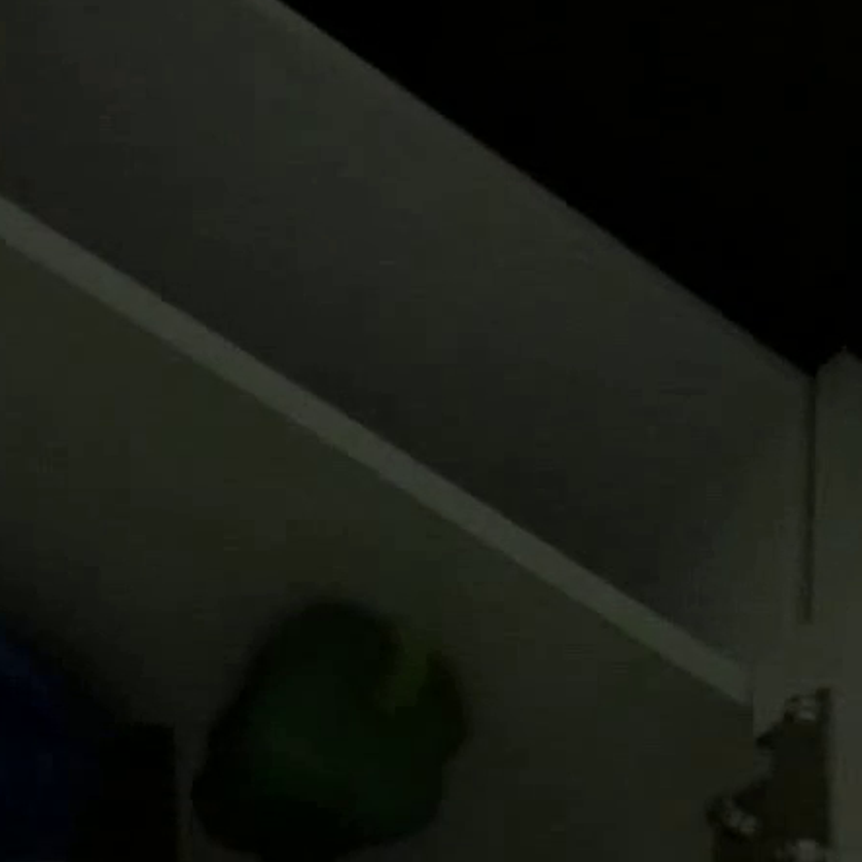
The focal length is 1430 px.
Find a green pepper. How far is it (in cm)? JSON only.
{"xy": [335, 746], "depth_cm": 28.5}
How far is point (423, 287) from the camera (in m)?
0.361
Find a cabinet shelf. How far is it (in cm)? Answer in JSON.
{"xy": [6, 378], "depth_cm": 27.0}
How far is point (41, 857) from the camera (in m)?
0.336
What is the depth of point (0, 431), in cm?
27.9
